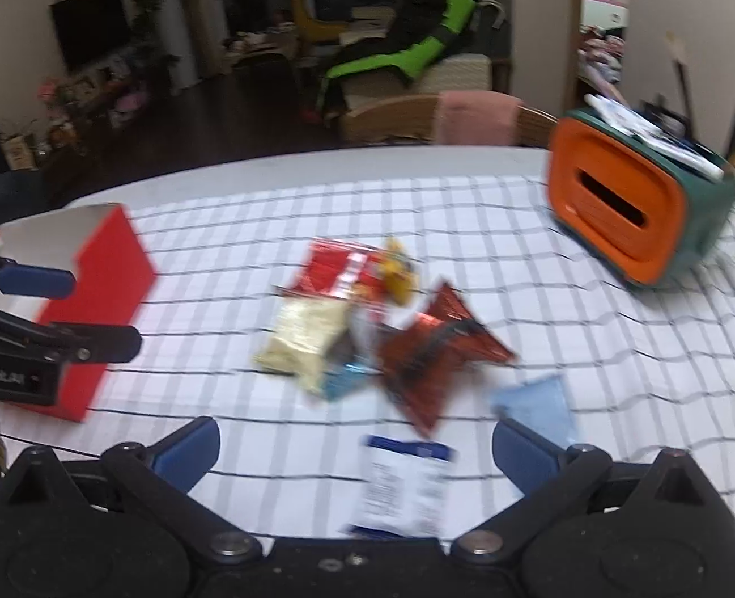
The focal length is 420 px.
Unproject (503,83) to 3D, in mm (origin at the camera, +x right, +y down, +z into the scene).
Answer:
(665, -1058, 1796)

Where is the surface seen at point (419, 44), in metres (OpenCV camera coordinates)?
(0.230, -1.103, 1.578)

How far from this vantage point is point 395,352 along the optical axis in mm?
302

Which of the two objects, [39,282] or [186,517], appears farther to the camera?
[39,282]

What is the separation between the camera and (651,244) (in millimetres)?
333

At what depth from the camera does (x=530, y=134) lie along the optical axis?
2.275 feet

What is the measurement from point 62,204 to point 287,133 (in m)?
1.591

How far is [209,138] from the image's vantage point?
2611mm

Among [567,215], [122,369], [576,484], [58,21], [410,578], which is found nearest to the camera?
[410,578]

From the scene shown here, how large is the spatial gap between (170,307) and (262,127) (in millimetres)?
2521

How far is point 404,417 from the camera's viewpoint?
1.006 feet

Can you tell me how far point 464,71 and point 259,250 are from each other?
165.8cm

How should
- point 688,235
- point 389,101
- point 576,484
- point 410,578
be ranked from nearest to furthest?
point 410,578
point 576,484
point 688,235
point 389,101

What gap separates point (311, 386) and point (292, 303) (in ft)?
0.234

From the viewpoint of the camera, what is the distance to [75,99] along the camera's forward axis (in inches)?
96.51

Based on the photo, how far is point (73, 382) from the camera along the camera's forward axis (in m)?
0.308

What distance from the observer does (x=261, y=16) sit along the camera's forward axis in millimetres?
3854

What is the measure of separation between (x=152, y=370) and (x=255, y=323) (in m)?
0.111

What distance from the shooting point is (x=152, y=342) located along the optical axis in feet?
1.248

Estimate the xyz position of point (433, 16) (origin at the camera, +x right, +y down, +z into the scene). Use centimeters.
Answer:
(31.6, -133.1, 164.0)

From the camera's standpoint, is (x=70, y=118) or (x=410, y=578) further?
(x=70, y=118)

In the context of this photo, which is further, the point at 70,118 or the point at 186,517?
the point at 70,118

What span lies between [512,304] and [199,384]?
29.3 centimetres
